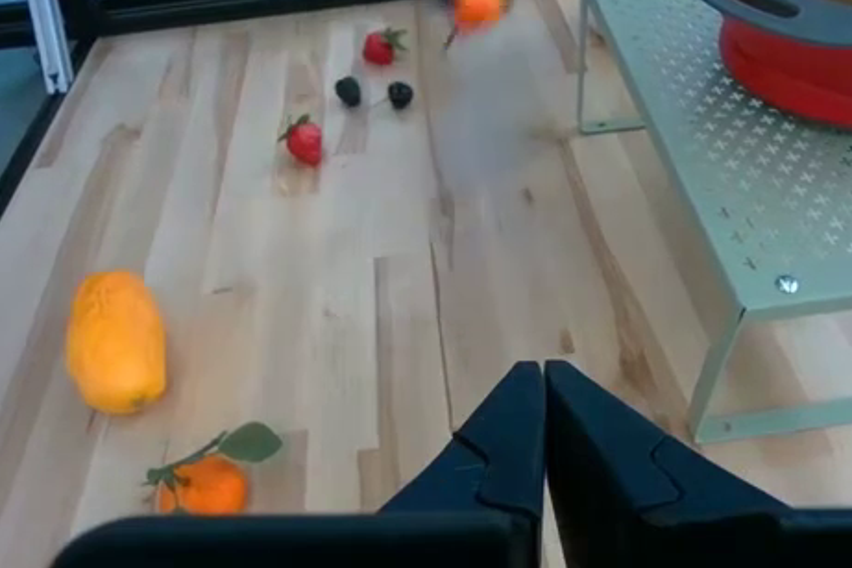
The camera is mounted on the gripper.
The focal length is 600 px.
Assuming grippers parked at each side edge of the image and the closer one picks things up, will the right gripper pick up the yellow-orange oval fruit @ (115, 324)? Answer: No
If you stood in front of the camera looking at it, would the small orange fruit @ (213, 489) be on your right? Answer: Yes
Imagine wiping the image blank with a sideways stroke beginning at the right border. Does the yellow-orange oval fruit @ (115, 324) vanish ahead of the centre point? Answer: No
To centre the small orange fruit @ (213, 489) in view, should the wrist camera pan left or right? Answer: Left
